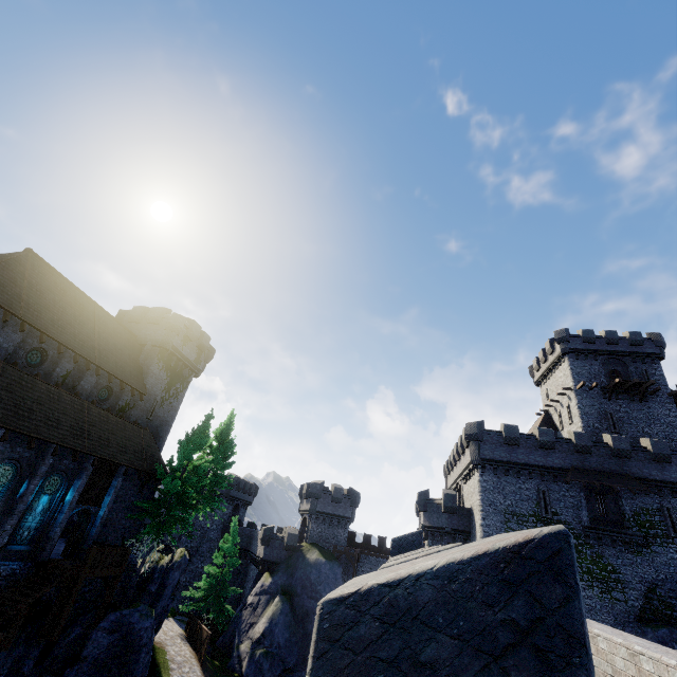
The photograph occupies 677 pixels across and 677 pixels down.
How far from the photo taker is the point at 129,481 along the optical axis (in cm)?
2553

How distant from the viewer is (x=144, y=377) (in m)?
30.8

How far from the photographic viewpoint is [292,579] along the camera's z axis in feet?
119

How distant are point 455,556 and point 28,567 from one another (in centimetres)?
2691

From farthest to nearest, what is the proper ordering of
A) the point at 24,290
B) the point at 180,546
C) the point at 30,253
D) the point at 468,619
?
the point at 180,546, the point at 30,253, the point at 24,290, the point at 468,619

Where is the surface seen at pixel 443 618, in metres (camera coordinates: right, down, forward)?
(0.50, 1.32, 1.60)

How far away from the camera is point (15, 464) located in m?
18.0

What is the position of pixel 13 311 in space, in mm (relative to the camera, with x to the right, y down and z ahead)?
(-18843, -1563, 19609)

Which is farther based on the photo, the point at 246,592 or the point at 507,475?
the point at 246,592

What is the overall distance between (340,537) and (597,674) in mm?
39263

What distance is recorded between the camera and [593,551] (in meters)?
27.3

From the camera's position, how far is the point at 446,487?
161 feet

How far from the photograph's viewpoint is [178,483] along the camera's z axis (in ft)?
81.8

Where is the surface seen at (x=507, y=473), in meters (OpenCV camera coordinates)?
(15.48, 12.38, 31.06)

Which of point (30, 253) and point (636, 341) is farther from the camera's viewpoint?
point (636, 341)

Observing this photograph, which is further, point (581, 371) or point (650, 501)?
point (581, 371)

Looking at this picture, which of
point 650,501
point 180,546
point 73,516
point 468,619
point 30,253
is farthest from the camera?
point 180,546

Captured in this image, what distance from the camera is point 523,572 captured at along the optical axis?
5.39 feet

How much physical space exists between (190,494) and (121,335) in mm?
15382

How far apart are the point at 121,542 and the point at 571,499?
3658cm

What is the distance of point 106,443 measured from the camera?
2344cm

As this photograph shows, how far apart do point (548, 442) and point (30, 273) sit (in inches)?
1694

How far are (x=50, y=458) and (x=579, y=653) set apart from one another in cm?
2554
